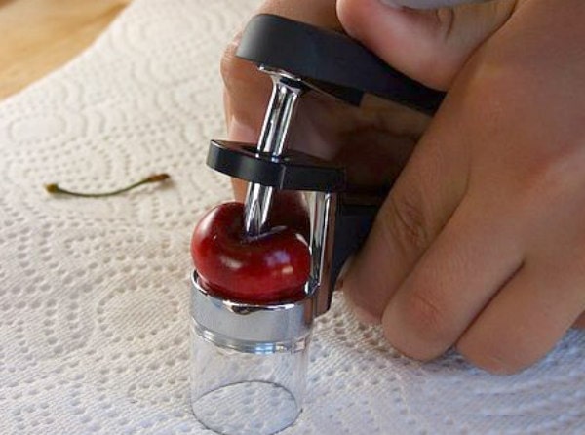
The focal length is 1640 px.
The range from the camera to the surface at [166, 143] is 51.9 cm.
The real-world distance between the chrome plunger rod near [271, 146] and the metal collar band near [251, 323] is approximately 3.9 cm.
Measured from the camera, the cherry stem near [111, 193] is 48.2 cm away.
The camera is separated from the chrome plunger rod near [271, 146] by 35.9 cm.
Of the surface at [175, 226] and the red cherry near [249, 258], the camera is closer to the red cherry near [249, 258].
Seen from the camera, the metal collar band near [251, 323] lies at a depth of 36.1 cm.
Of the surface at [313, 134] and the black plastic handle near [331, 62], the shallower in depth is the black plastic handle near [331, 62].
